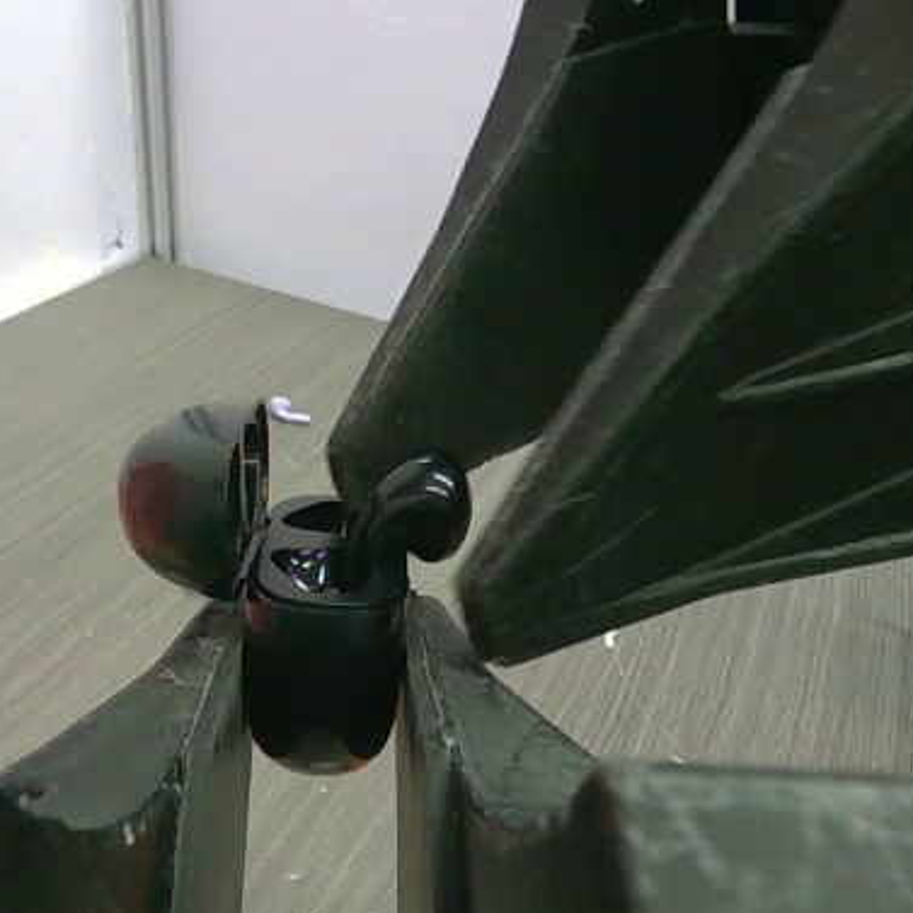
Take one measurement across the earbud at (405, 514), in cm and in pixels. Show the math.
Real size ≈ 1.6 cm
Edges: (347, 532), (468, 496)
Size in pixels = √((468 - 347)² + (532 - 496)²) = 126 px
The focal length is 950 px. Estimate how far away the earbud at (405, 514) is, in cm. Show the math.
Depth = focal length · real size / size in pixels = 950 · 1.6 / 126 = 12.1 cm
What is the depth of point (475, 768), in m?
0.080
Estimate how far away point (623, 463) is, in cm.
9.4
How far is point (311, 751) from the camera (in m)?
0.117
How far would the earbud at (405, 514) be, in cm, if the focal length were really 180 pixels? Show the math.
Depth = focal length · real size / size in pixels = 180 · 1.6 / 126 = 2.3 cm
